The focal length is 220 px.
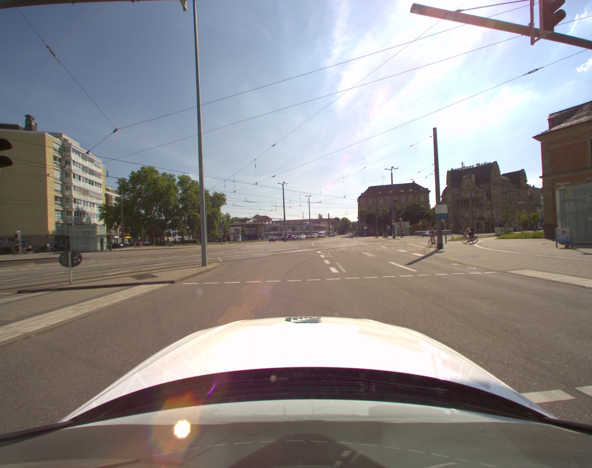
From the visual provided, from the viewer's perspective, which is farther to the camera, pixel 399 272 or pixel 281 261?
pixel 281 261

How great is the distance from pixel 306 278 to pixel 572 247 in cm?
1785

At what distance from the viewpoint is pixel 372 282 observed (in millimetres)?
7080

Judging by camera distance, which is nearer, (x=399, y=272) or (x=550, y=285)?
(x=550, y=285)

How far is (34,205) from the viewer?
42126 millimetres

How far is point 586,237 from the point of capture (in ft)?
51.4

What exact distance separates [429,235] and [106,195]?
79283 mm

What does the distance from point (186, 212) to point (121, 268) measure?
54.6 meters

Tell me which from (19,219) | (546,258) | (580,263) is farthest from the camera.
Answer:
(19,219)

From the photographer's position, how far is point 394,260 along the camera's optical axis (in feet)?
41.5

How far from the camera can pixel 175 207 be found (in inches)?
2206

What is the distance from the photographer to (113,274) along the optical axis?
33.6 ft

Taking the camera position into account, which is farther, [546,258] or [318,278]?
[546,258]

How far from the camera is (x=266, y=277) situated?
8.17 metres

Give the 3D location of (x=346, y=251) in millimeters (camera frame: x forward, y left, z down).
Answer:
(18817, -3949, 1580)

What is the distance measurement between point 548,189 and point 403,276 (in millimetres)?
27644

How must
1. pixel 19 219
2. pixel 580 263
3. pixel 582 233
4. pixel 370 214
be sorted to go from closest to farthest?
pixel 580 263, pixel 582 233, pixel 19 219, pixel 370 214

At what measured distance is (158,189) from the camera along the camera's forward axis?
50.8 m

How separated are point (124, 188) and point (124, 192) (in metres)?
2.55

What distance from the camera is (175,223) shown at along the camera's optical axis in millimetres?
59231

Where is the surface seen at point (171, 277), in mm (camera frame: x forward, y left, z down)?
(8029, 4673, 1609)

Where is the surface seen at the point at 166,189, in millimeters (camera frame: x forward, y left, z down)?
(53214, 32164, -10356)

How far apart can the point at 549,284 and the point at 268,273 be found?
29.4 ft
